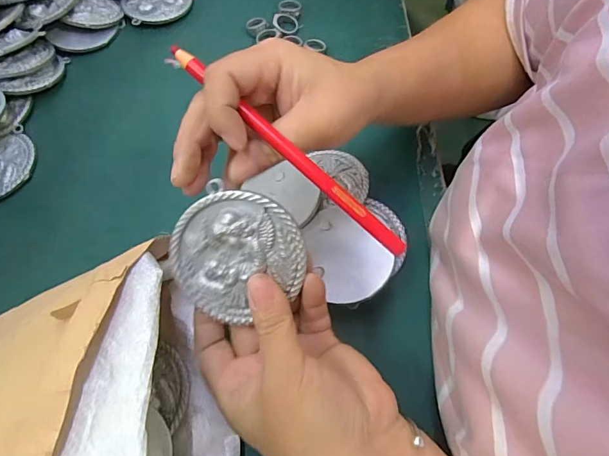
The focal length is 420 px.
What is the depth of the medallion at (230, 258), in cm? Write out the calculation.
Opposite edges: (169, 257), (307, 257)
True size across the line of sight ≈ 7.5 cm
Apparent size = 307 - 169 = 138 px
Depth = focal length * true size / apparent size = 420 * 7.5 / 138 = 22.8 cm
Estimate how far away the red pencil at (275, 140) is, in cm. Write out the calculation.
Opposite edges: (172, 48), (404, 253)
True size across the line of sight ≈ 16.7 cm
Apparent size = sqrt((404 - 172)^2 + (253 - 48)^2) = 310 px
Depth = focal length * true size / apparent size = 420 * 16.7 / 310 = 22.6 cm
